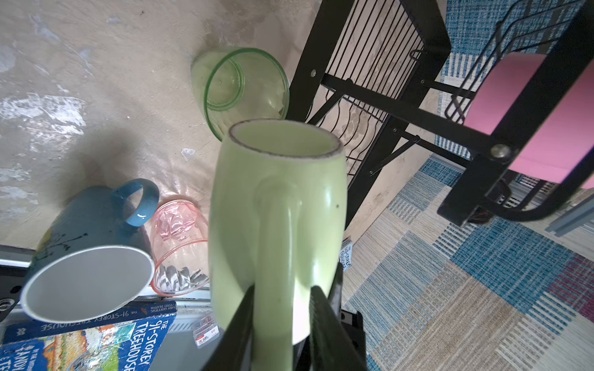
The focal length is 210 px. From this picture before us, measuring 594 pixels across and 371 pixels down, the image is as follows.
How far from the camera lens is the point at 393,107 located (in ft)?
0.59

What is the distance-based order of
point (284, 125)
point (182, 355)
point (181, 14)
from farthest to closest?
point (182, 355) → point (181, 14) → point (284, 125)

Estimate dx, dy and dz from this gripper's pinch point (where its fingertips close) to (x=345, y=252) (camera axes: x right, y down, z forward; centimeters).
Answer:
(21.0, 19.2, 64.9)

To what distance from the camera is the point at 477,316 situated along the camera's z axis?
61.5cm

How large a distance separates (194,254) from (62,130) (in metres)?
0.23

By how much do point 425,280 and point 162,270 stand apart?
2.606 ft

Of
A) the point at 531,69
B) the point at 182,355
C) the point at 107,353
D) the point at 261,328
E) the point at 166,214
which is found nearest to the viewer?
the point at 261,328

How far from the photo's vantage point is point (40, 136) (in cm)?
18.2

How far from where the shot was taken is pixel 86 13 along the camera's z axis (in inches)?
6.49

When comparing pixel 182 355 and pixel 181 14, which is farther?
pixel 182 355

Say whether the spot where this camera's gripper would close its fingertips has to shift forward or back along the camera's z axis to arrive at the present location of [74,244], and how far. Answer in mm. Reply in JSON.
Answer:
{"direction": "forward", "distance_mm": 65}

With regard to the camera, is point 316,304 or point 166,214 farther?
point 166,214

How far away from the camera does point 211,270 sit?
105mm

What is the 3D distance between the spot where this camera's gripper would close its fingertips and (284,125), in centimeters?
8.4

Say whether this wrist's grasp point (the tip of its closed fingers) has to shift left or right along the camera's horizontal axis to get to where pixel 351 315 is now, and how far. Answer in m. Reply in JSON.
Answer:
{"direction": "right", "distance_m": 0.069}

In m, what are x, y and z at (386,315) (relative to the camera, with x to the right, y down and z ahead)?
(0.346, 0.443, 0.724)

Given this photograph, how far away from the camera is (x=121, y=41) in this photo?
7.24 inches

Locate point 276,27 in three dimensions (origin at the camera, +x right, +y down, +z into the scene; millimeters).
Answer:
(-13, -175, 253)

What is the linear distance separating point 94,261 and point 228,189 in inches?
8.95

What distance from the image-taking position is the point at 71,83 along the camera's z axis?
178 millimetres

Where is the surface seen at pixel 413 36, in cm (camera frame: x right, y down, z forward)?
(23.8, -25.4, 39.1)

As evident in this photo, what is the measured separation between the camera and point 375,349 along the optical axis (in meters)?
0.70

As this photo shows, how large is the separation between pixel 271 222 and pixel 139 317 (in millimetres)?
390

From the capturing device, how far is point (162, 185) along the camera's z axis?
264 millimetres

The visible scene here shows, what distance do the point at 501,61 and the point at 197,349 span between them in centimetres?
69.2

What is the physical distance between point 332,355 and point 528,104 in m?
0.17

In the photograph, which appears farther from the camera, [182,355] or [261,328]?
[182,355]
